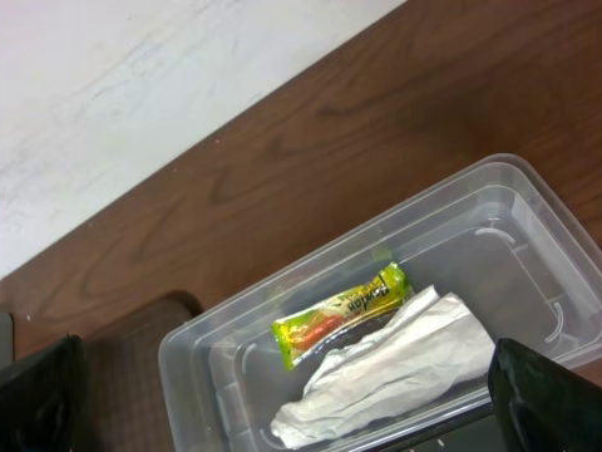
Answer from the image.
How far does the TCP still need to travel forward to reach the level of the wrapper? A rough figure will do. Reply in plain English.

The fingertips would draw even with the wrapper after a forward move of 22 centimeters.

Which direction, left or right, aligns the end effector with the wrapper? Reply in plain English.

With the gripper as reference, the wrapper sits to the right.

